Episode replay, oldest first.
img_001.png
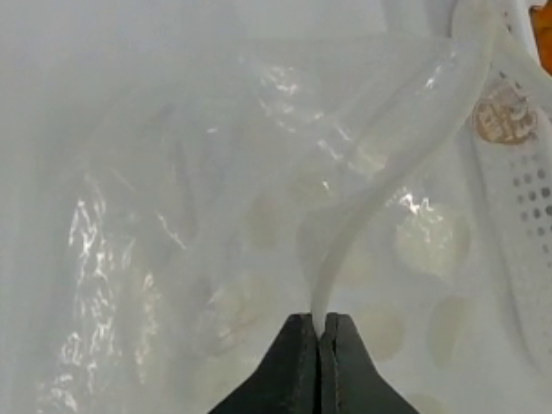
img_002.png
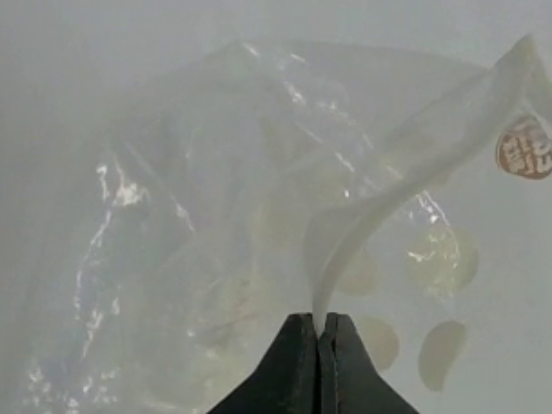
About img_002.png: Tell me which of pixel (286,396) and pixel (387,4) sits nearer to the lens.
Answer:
Pixel (286,396) sits closer.
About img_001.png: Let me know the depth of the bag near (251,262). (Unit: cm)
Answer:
37.5 cm, roughly.
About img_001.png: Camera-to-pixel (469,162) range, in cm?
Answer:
Somewhere near 47.1 cm.
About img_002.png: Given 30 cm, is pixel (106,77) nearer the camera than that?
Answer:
nope
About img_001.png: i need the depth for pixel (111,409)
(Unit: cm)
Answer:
Its depth is about 34.2 cm.
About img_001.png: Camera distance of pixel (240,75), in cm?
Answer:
41.8 cm from the camera.
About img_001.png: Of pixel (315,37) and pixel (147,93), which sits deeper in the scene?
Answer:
Looks like pixel (315,37).
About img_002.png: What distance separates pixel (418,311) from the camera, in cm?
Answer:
Close to 44.0 cm.
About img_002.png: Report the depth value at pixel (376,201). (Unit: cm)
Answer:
Pixel (376,201) sits about 44.1 cm away.
